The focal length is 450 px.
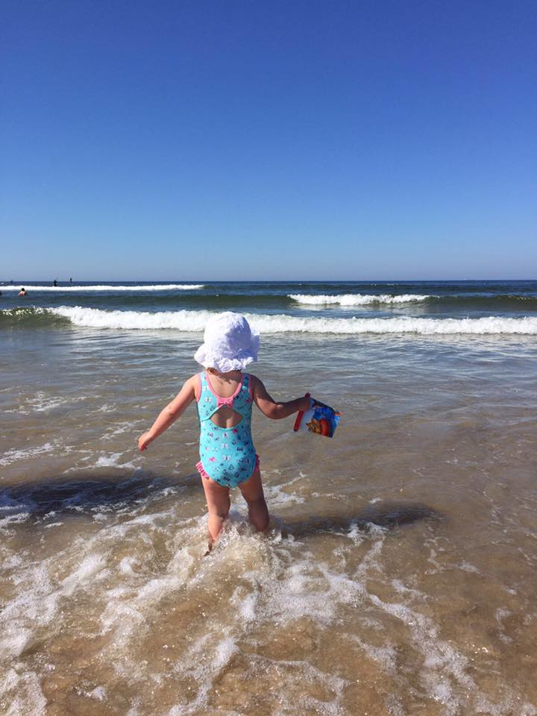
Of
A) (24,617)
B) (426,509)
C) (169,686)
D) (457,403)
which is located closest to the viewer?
(169,686)

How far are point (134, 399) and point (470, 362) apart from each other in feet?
23.9

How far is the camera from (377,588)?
285 cm

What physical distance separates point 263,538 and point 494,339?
13.3m

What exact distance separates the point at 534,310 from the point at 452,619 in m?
26.7

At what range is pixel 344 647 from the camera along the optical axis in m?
2.36

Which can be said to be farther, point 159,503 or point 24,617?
point 159,503

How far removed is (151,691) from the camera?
82.7 inches

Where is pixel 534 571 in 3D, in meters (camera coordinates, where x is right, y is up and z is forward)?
(1.74, -1.40, 2.97)

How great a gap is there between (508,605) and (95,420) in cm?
520

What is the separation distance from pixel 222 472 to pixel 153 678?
1.26 m

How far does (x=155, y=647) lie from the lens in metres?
2.35

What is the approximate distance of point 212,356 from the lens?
2.99 meters

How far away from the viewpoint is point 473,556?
10.4 feet

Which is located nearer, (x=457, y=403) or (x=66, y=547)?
(x=66, y=547)

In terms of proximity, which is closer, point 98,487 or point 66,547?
point 66,547

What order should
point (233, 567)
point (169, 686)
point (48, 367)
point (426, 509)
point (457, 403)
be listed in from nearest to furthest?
1. point (169, 686)
2. point (233, 567)
3. point (426, 509)
4. point (457, 403)
5. point (48, 367)

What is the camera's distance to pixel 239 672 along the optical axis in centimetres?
221

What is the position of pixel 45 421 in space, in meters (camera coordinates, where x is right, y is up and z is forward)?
(-3.00, -0.85, 6.11)

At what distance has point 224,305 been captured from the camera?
30000 mm

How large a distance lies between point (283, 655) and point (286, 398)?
16.4ft

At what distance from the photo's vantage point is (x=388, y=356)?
434 inches

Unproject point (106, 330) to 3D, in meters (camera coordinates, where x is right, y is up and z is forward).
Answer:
(-6.47, 1.11, 18.11)
